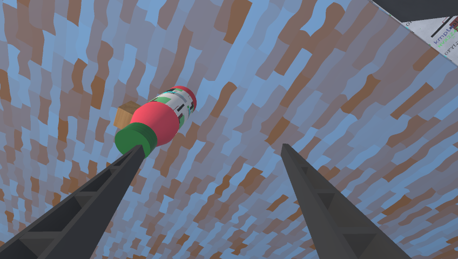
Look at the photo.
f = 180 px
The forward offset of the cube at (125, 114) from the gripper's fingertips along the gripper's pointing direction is 109mm.
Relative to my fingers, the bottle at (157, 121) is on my left.
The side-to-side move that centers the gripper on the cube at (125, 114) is 124mm to the left.
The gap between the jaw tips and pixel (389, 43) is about 232mm.
